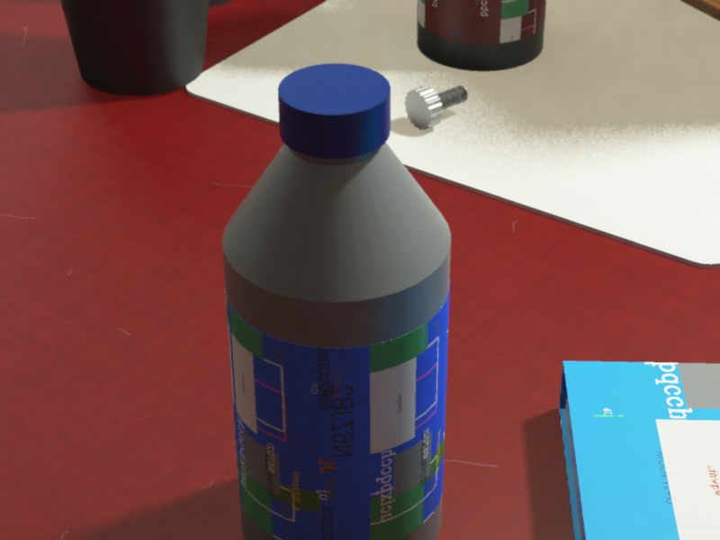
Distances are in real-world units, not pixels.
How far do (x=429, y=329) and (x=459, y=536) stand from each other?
3.52 inches

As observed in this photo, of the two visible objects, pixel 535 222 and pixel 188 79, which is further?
pixel 188 79

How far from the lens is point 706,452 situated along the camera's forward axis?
477mm

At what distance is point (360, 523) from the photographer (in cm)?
44.3

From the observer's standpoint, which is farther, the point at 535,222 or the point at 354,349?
the point at 535,222

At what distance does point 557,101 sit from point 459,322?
0.19 metres

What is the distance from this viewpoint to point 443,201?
0.65 meters

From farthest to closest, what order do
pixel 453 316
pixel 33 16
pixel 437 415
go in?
pixel 33 16, pixel 453 316, pixel 437 415

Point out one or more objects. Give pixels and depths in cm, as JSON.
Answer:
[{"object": "bottle", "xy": [337, 324], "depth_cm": 40.2}]

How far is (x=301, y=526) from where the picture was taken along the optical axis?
44.6 cm

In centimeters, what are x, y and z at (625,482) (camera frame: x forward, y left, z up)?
(46.5, -8.2, -6.6)

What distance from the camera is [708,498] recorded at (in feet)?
1.50

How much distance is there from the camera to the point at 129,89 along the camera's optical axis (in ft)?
2.37

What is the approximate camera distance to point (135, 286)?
59.3 centimetres

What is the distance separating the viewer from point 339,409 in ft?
1.37

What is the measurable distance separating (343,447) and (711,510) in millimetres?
117

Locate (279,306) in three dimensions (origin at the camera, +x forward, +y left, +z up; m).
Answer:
(0.403, 0.022, -0.010)

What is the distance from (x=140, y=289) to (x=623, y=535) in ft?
0.76
